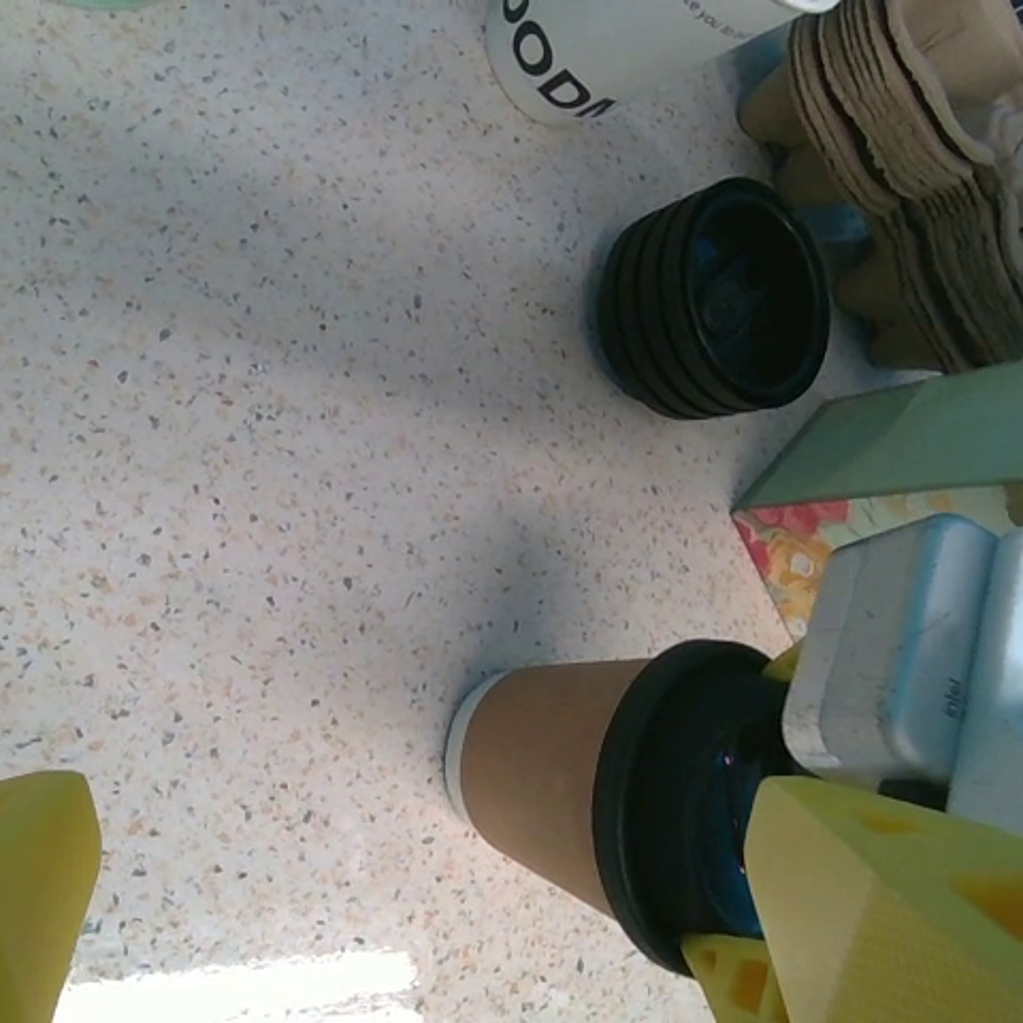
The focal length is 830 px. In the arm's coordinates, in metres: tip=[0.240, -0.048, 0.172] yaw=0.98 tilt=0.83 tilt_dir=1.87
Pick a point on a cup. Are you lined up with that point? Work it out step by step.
Cup: at (548, 778)
Spot straight below the gripper: (89, 701)
Offset right in the picture: about 0.110 m
Offset up in the picture: about -0.021 m
Picture right, in the arm's axes = (cos(yaw), sin(yaw)) = (cos(0.98), sin(0.98)) = (0.557, 0.830)
Picture up, in the arm's axes = (-sin(yaw), cos(yaw)) = (-0.830, 0.557)
Move = offset right * picture right + offset up * picture up = 0.110 * (0.557, 0.830) + (-0.021) * (-0.830, 0.557) = (0.079, 0.080) m
Goal = tip + move = (0.240, -0.048) + (0.079, 0.080) = (0.319, 0.032) m
Distance to move = sqrt(0.079^2 + 0.080^2) = 0.112 m
Lined up (within 0.02 m)? 0.112 >= 0.02, so no
